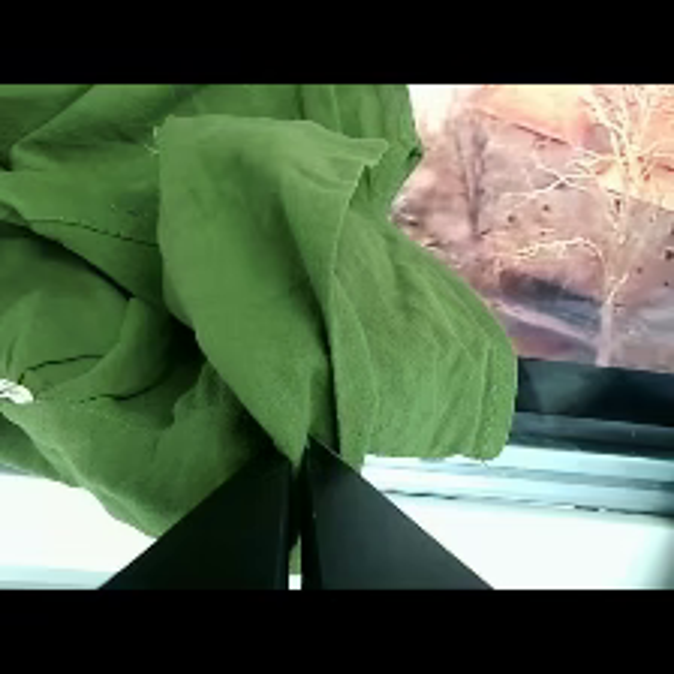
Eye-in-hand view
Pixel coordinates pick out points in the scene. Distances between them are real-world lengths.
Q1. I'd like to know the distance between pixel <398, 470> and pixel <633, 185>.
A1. 22.6 cm

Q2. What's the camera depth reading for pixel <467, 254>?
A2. 41.9 cm

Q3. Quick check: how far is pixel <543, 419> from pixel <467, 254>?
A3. 12.4 cm

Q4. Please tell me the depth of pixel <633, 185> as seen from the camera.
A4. 41.5 cm

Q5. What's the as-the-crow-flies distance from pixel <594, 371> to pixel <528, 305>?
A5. 6.6 cm

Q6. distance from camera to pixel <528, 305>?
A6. 43.1 cm

